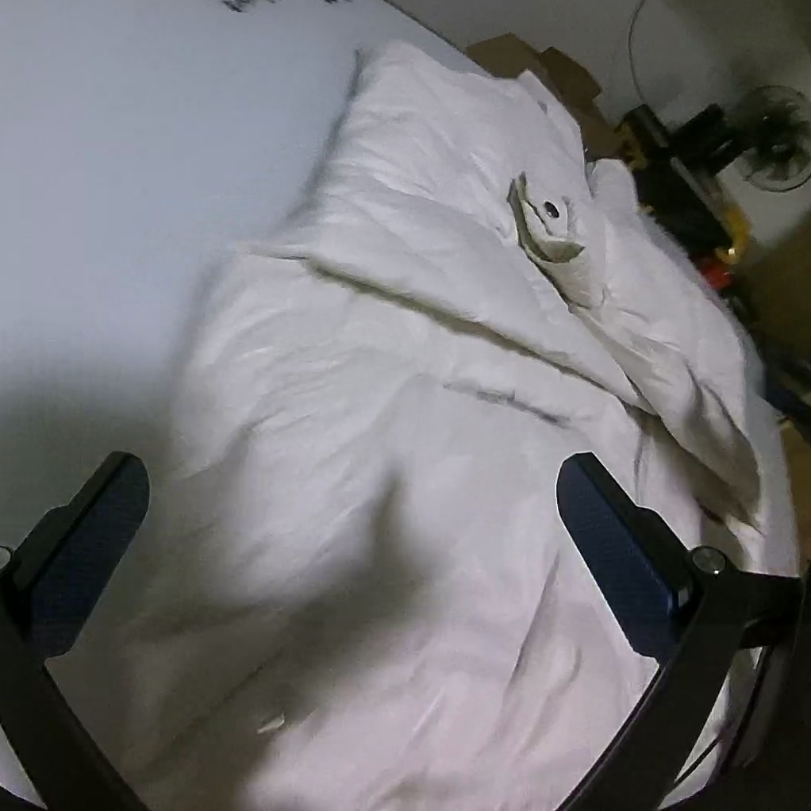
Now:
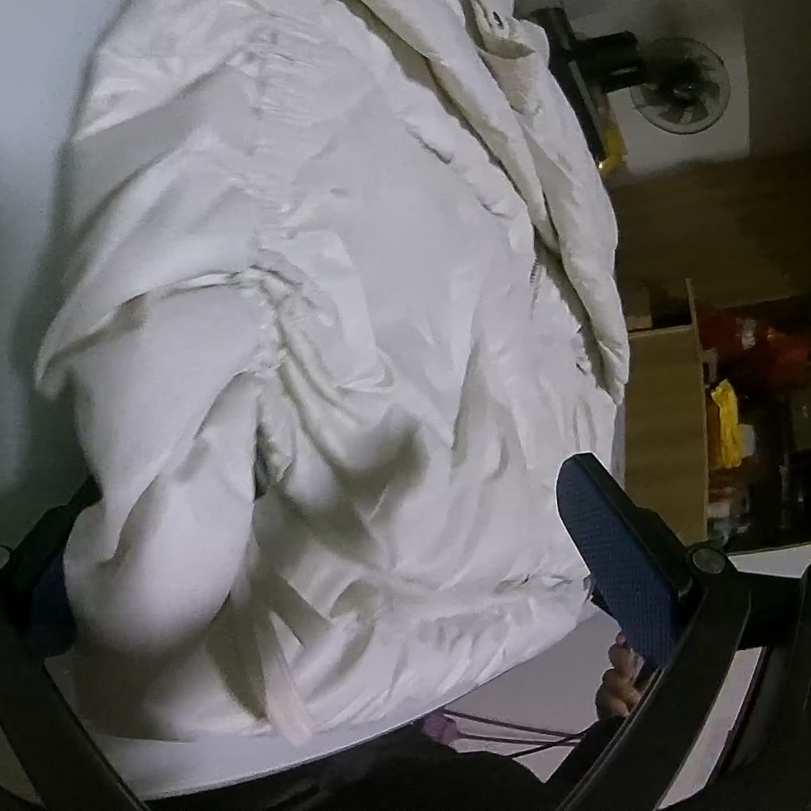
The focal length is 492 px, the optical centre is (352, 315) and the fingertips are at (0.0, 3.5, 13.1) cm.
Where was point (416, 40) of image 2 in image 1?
[445, 307]
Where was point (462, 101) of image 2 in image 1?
[513, 337]
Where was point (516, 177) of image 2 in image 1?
[593, 377]
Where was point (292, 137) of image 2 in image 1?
[315, 474]
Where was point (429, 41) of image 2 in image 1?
[458, 305]
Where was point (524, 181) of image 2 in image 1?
[601, 379]
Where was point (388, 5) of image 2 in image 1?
[406, 289]
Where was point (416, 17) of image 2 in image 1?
[437, 290]
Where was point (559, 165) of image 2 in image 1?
[635, 350]
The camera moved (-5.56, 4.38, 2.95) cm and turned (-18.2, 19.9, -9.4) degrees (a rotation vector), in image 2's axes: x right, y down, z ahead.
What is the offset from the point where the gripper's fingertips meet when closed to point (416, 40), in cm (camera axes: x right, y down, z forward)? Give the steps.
In image 1: (445, 307)
Lens distortion: large, but it mostly cancels out here
Without the rotation = (445, 307) rotated by (18.2, -19.9, 9.4) degrees = (286, 146)
Shift in x = 286 - 416 = -130 px
Pixels from centre = 286 - 352 = -66 px
Depth = (focal length * move right - pixels from centre * move ahead) / shift = (492 * (-5.56) - (-66) * 2.95) / (-130) = (-2735.52 - (-194.7)) / (-130) = -2540.82 / (-130) = 19.5 cm
Right of the camera: about 2.9 cm
Down from the camera: about -12.4 cm
From the fingertips = (right, down, depth) - fingertips = (2.9, -12.4, 19.5) - (0.0, 3.5, 13.1) = (2.9, -15.9, 6.4) cm
Would closing now pinch that exact spot? no
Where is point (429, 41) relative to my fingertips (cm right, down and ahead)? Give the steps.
In image 1: (458, 305)
Lens distortion: large, but it mostly cancels out here
Without the rotation = (458, 305) rotated by (18.2, -19.9, 9.4) degrees = (299, 147)
Shift in x = 299 - 429 = -130 px
Pixels from centre = 299 - 352 = -53 px
Depth = (focal length * move right - pixels from centre * move ahead) / shift = (492 * (-5.56) - (-53) * 2.95) / (-130) = (-2735.52 - (-156.35)) / (-130) = -2579.17 / (-130) = 19.8 cm
Right of the camera: about 3.5 cm
Down from the camera: about -12.5 cm
From the fingertips = (right, down, depth) - fingertips = (3.5, -12.5, 19.8) - (0.0, 3.5, 13.1) = (3.5, -16.0, 6.7) cm
Would closing now pinch that exact spot? no
